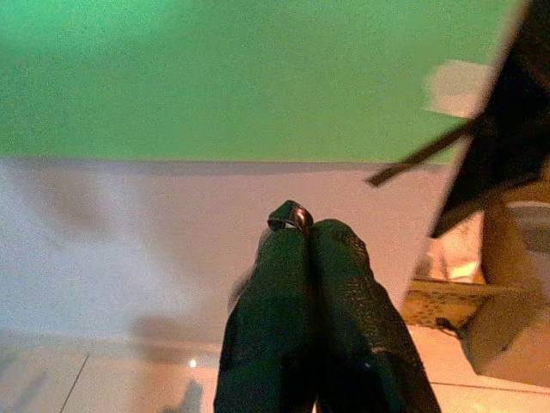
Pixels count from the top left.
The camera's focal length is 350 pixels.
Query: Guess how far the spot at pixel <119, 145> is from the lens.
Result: Roughly 32.4 cm.
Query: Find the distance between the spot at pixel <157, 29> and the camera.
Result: 24.2 cm.
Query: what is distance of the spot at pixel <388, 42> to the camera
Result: That's 23.3 cm.
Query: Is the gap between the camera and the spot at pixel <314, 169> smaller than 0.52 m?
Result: yes
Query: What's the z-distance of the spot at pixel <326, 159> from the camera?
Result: Depth: 31.2 cm.
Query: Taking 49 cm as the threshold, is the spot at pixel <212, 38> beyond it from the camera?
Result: no
